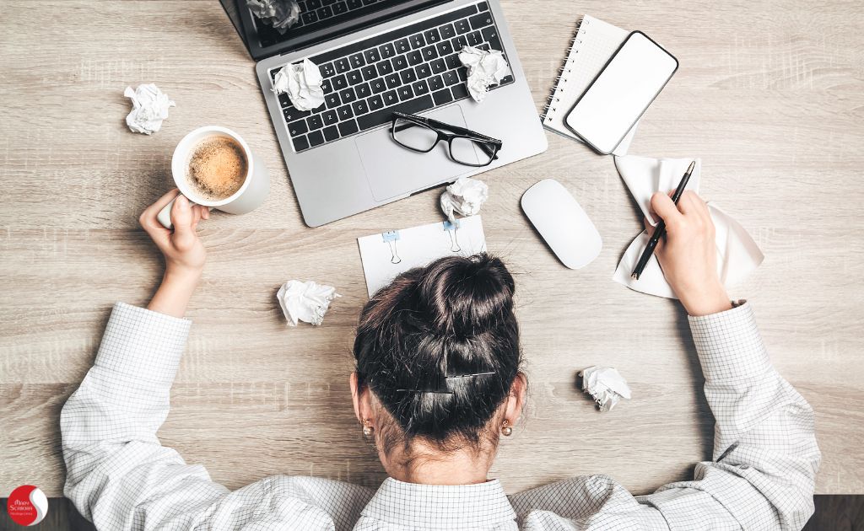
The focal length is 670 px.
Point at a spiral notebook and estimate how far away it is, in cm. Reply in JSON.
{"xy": [582, 73], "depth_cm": 80.7}
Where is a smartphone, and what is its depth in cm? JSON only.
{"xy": [621, 93], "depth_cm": 79.8}
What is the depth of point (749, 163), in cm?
80.9
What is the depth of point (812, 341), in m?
0.797
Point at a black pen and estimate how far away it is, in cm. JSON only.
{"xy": [661, 226], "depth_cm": 78.5}
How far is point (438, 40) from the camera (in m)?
0.782
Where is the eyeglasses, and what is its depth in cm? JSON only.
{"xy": [437, 133], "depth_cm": 77.7}
